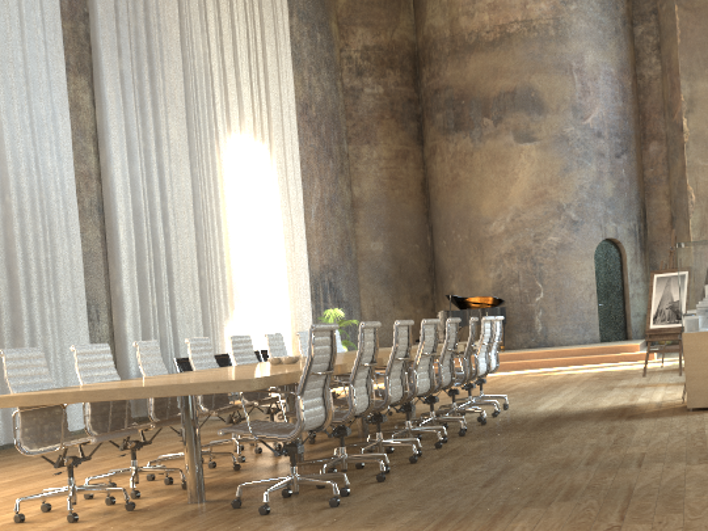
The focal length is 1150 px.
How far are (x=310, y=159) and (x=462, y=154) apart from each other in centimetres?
396

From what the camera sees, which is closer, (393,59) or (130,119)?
(130,119)

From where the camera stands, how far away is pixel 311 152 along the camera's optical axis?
24.0 metres

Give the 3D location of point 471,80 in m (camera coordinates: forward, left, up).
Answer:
(25.84, -2.60, 4.04)

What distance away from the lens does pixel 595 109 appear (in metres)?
25.4

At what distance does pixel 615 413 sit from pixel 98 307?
7111 mm

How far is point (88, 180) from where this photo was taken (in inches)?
591

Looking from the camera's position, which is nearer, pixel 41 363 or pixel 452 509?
pixel 452 509

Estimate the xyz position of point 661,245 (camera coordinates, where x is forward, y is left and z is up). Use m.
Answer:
(26.24, -7.03, 0.44)

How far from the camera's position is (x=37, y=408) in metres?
6.66

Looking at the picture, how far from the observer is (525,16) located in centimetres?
2539

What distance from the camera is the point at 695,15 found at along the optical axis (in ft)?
59.4

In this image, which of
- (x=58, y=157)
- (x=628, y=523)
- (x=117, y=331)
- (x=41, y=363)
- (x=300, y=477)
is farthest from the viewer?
(x=117, y=331)

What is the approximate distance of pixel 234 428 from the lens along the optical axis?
642 centimetres

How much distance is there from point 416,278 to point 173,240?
11.0 metres

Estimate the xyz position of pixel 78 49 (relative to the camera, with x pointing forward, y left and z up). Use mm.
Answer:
(15155, 3496, 2719)

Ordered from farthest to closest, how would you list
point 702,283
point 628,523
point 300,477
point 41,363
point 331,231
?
point 702,283, point 331,231, point 41,363, point 300,477, point 628,523

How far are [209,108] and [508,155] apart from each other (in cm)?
880

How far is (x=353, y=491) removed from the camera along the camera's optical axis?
272 inches

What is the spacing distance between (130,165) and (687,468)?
1077 cm

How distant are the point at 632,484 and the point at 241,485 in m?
2.21

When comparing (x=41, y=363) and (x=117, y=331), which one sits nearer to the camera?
(x=41, y=363)

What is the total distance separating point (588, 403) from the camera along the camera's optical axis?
12.4m
